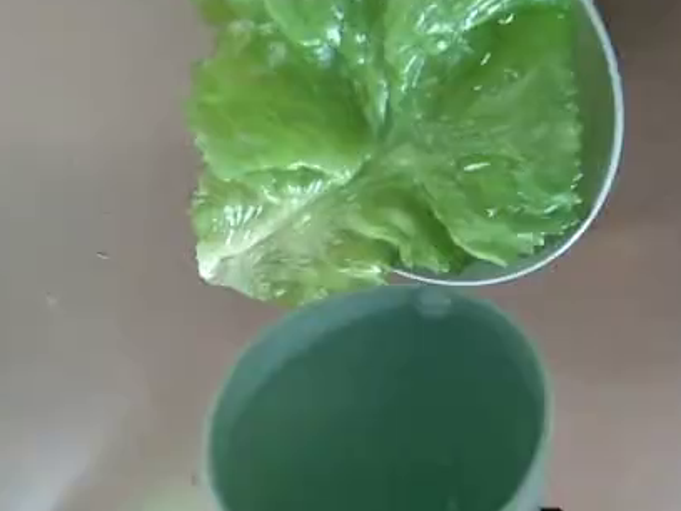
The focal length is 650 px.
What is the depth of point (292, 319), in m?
0.142
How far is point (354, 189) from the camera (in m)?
0.210
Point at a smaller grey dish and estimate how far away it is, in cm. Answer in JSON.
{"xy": [601, 132], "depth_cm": 17.3}
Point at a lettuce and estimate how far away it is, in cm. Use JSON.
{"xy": [371, 91], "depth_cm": 18.8}
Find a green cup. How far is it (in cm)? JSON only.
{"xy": [379, 458], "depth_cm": 17.2}
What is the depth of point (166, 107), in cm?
28.8
